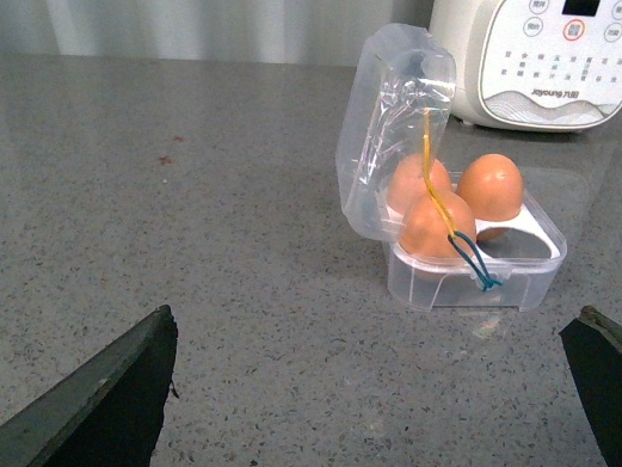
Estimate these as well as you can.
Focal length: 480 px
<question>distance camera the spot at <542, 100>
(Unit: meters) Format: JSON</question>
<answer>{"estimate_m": 0.447}</answer>
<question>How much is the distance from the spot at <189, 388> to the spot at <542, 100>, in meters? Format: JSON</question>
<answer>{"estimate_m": 0.411}</answer>
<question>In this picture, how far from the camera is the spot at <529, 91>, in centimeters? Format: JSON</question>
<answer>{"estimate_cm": 44.3}</answer>
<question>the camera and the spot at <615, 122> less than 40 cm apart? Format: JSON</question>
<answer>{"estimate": false}</answer>
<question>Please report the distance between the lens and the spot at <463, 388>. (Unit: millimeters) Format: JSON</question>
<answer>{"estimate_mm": 219}</answer>
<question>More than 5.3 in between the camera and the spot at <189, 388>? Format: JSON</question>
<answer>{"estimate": true}</answer>
